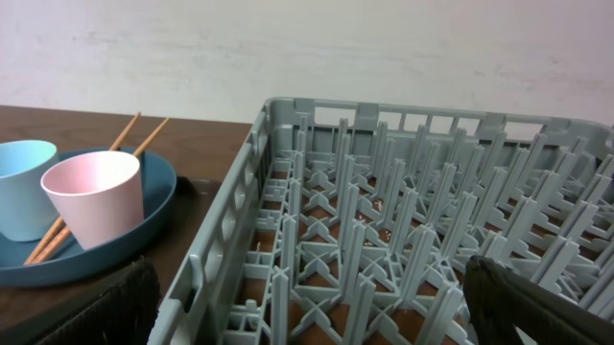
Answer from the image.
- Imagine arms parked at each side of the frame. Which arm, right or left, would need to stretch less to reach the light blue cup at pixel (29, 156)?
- Left.
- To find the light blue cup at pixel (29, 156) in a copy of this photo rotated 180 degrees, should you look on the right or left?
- Right.
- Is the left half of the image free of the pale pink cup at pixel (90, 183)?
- No.
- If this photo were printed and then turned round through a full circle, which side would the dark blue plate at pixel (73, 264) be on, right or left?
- Left.
